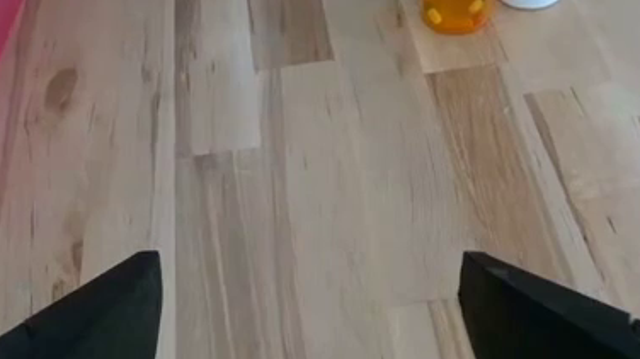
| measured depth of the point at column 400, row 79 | 29 centimeters |
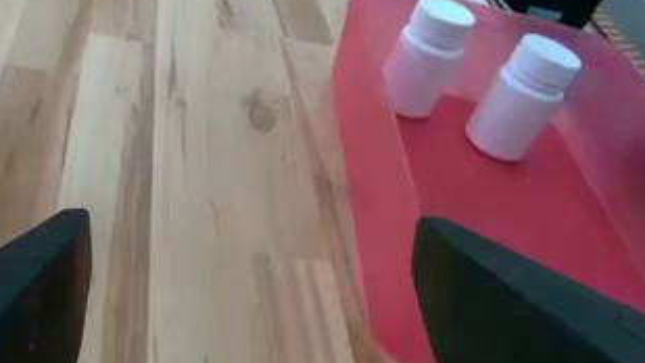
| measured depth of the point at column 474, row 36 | 47 centimeters |
